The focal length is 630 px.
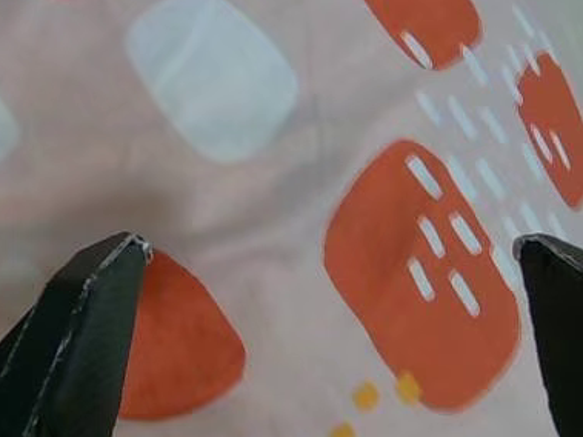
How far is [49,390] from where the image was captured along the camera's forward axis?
2.85 inches

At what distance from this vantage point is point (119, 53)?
0.21 m

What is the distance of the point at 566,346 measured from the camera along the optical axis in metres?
0.09

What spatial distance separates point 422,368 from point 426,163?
79 millimetres

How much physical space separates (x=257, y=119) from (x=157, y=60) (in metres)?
0.04

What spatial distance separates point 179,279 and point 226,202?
3.1cm

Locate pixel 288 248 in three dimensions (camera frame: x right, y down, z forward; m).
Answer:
(-0.001, 0.010, 0.224)

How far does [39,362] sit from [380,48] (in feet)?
0.68

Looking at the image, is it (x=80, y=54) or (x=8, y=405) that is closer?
(x=8, y=405)

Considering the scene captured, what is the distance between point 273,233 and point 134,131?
0.06m

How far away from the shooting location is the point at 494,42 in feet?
0.96

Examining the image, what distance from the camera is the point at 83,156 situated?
0.21 m

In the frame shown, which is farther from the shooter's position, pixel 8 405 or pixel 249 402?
pixel 249 402

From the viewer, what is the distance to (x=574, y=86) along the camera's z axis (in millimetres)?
330

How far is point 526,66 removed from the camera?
0.30 meters

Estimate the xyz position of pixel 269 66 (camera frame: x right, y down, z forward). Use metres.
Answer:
(-0.008, -0.056, 0.231)

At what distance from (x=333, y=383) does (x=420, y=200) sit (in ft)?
0.25

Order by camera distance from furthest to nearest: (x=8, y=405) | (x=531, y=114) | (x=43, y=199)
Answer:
(x=531, y=114), (x=43, y=199), (x=8, y=405)

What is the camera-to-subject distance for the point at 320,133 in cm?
23.4

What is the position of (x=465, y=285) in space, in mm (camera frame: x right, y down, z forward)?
(68, 26, 246)

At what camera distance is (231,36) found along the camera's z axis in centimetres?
22.7

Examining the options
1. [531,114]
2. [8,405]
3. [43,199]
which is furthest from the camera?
[531,114]
